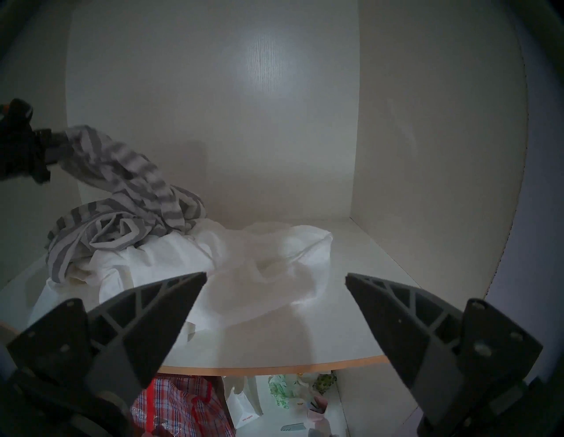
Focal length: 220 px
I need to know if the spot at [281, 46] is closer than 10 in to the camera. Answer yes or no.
no

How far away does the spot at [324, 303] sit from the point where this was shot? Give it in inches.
~13.7 in

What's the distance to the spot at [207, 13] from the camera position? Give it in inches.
~19.6 in

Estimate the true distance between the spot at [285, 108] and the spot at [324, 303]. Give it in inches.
~20.7 in

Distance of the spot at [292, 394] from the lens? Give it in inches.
~32.4 in

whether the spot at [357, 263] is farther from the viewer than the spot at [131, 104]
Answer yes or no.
no

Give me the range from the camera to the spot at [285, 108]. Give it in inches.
~23.9 in

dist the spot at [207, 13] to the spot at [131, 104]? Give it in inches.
~13.6 in

